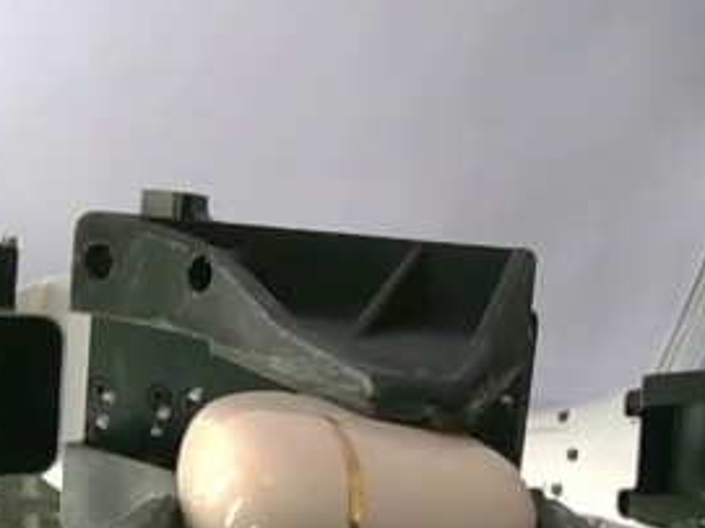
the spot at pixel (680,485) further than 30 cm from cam yes
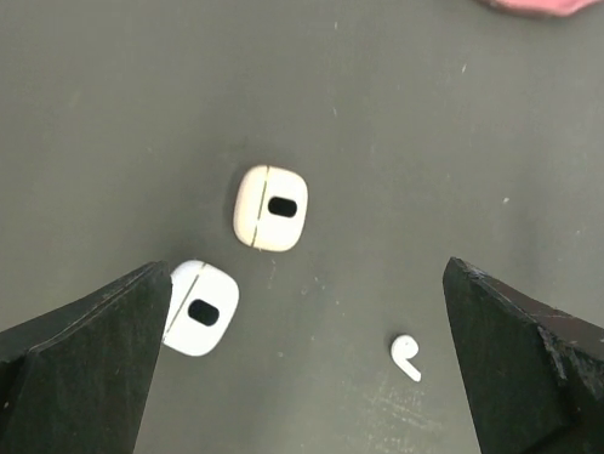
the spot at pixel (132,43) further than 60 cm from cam no
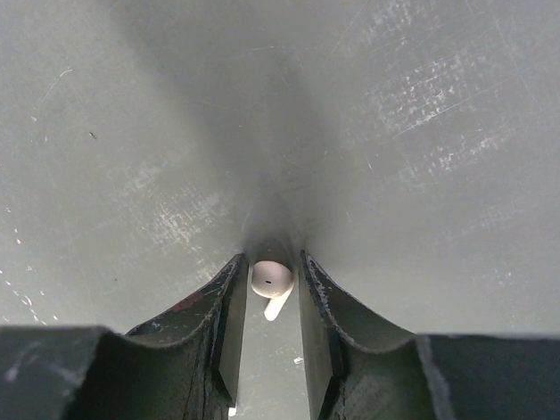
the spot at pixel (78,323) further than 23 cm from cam no
